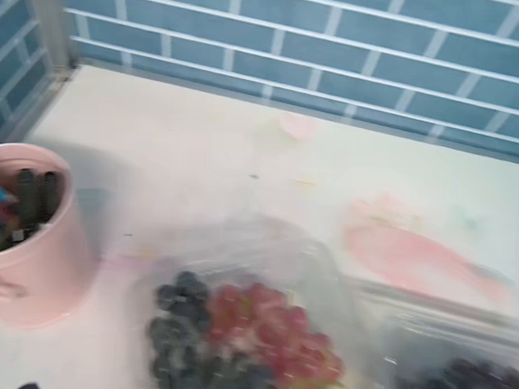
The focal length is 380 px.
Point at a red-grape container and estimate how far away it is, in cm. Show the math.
Location: (207, 333)
Opposite edges: (135, 364), (362, 331)
Size in pixels = √((362 - 135)² + (364 - 331)²) = 229 px
Physical size ≈ 20.1 cm
Distance from the camera = focal length · physical size / size in pixels = 380 · 20.1 / 229 = 33.4 cm
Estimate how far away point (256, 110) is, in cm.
52.0
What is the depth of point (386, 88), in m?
0.49
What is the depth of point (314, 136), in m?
0.50
